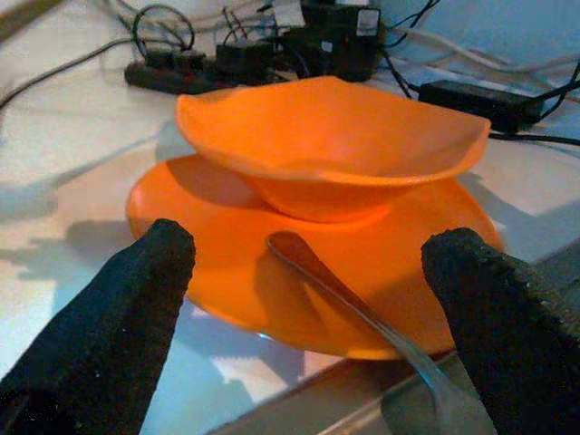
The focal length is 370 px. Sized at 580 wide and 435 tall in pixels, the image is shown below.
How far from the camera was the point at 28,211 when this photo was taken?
0.801 ft

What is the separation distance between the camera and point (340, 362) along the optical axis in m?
0.152

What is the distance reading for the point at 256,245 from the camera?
0.208 m

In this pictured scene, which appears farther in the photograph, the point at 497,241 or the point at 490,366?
the point at 497,241

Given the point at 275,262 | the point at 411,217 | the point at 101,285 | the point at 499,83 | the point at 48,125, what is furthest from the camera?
the point at 499,83

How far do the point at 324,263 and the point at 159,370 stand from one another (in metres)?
0.129

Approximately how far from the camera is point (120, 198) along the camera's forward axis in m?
0.259

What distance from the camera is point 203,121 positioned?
0.811 feet

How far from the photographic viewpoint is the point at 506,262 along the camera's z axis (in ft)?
0.243

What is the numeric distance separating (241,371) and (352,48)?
0.522 m

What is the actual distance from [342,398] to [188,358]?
6.5cm

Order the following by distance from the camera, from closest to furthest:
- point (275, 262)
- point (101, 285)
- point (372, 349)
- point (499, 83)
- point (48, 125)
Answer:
point (101, 285) → point (372, 349) → point (275, 262) → point (48, 125) → point (499, 83)

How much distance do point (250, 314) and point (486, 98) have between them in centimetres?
39.1

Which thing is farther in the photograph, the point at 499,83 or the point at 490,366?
the point at 499,83

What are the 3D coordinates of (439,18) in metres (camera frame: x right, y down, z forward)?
(0.205, -0.269, 0.498)

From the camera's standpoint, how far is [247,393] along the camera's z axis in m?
0.141

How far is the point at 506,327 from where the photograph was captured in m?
0.069

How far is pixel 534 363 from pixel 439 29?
54.8 cm

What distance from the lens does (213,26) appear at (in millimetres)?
641

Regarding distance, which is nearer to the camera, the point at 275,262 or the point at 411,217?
the point at 275,262

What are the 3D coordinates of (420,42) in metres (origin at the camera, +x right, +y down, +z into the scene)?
(0.190, -0.252, 0.530)

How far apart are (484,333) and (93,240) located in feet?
0.704

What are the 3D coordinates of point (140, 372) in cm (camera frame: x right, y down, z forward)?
(-2.8, 3.0, 6.8)
